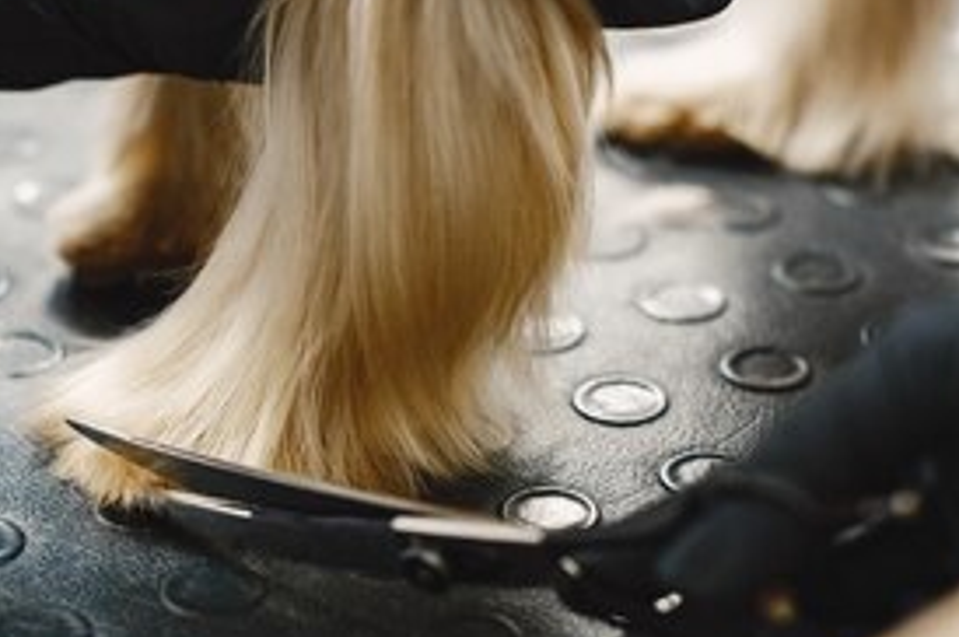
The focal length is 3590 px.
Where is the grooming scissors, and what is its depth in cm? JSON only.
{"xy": [484, 540], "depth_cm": 68.0}
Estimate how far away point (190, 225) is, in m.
0.860
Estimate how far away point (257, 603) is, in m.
0.745
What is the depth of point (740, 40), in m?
0.966
